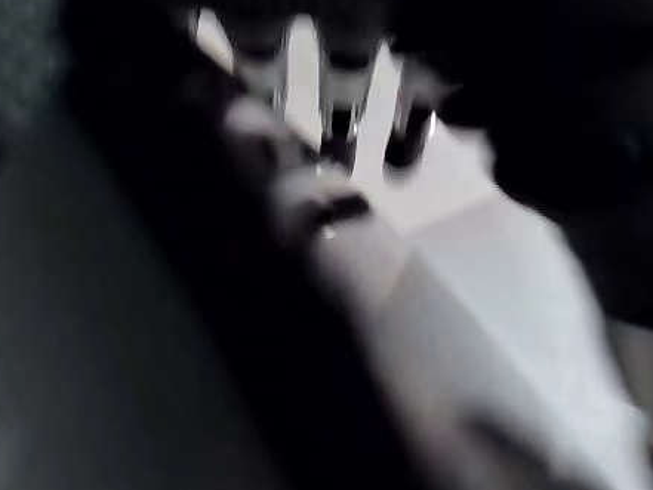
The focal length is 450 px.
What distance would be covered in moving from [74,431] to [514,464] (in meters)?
0.142

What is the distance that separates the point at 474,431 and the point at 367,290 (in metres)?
0.066

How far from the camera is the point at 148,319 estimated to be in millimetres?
126

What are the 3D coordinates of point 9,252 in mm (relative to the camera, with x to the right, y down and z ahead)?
(-92, 2, 134)

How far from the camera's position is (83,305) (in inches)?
5.15

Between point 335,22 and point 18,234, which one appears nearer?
point 335,22

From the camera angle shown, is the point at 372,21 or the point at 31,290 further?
the point at 31,290

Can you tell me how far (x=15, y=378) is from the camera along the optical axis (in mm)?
122

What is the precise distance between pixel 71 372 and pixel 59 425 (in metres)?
0.013

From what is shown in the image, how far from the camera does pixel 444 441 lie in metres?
0.111

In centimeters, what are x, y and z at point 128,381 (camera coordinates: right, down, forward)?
(-5.2, 3.6, 12.2)

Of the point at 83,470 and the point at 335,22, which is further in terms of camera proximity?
the point at 83,470

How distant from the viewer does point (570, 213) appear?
7.8 centimetres

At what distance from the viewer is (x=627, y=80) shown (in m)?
0.087

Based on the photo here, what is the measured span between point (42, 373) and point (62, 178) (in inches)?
2.23

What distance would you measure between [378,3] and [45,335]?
0.117m

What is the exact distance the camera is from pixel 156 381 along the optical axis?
0.395 feet

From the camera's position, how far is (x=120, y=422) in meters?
0.123

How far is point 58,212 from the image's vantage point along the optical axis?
136 mm

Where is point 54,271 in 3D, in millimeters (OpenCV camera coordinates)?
(-79, 8, 135)
